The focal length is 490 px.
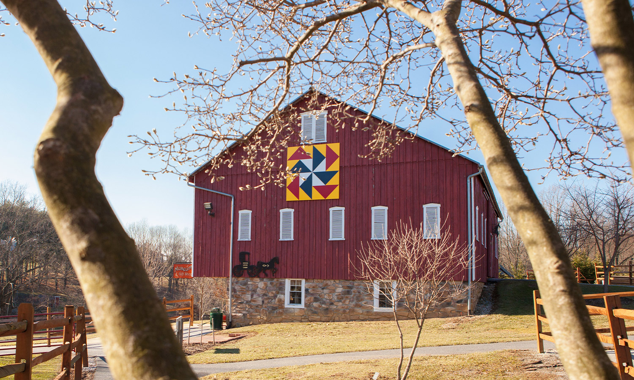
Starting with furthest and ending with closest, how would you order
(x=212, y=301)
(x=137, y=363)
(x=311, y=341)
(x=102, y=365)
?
1. (x=212, y=301)
2. (x=311, y=341)
3. (x=102, y=365)
4. (x=137, y=363)

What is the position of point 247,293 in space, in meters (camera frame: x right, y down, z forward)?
(-2.80, 4.17, 19.66)

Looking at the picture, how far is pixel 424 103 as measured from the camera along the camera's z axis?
21.4 feet

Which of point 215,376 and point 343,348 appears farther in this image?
point 343,348

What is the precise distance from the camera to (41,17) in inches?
89.9

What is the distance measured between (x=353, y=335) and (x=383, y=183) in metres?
5.78

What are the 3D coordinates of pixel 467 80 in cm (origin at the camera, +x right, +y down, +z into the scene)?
(99, -73, 322)

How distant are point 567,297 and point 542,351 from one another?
24.5 feet

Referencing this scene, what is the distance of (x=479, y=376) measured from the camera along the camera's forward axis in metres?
7.46

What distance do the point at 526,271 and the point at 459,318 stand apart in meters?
19.2

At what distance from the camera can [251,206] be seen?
1984 cm

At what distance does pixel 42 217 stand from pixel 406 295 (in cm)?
4021

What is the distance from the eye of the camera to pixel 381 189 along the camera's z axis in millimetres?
17953

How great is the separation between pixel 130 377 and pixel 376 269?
25.7 feet

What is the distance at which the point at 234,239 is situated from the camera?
20.0 m

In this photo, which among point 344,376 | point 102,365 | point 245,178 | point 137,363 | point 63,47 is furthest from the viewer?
point 245,178

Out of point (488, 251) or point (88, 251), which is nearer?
point (88, 251)

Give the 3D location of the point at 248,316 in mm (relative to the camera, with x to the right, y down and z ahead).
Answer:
(-2751, 5071, 19578)

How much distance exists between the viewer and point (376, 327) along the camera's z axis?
16172mm

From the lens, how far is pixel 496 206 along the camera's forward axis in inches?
1129

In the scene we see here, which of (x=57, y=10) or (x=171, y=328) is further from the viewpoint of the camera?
(x=57, y=10)

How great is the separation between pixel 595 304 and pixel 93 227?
1997 centimetres

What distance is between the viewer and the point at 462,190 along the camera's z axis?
55.2ft
